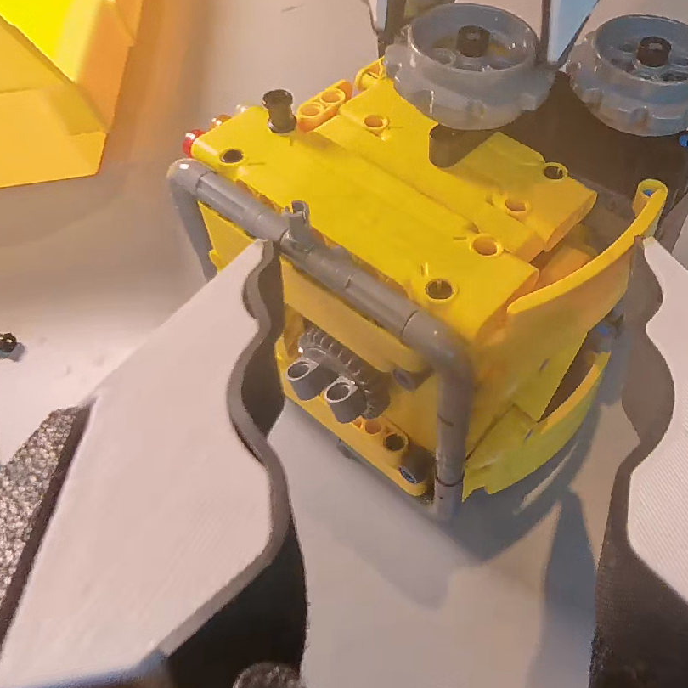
Roughly how far is the yellow brick-built model at (380, 206) from the spot at (329, 193) in the actual scene, in mm? Just the number.
13
How distant is the spot at (174, 652) from the spot at (446, 201), in mm? Just the number.
115
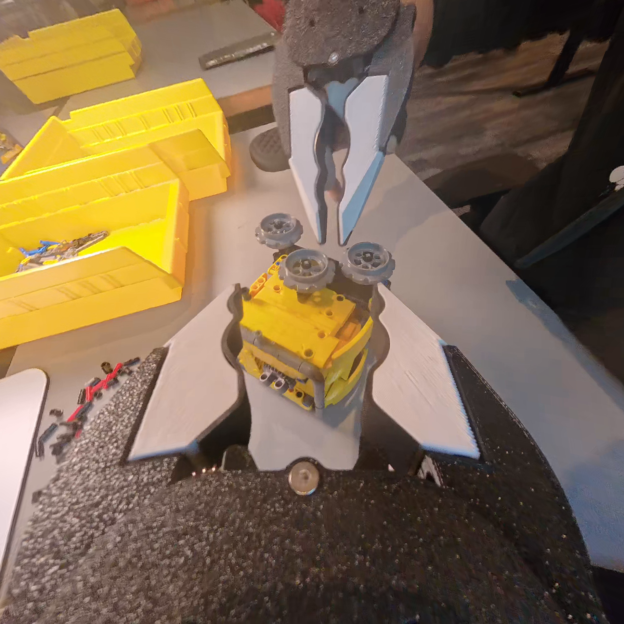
Roughly how far is the spot at (344, 565) from the yellow brick-built model at (297, 324) in the actual scene, in mm? Just the number.
137
How distant is the spot at (557, 25) from the spot at (459, 102), in mm? Just the number.
2267
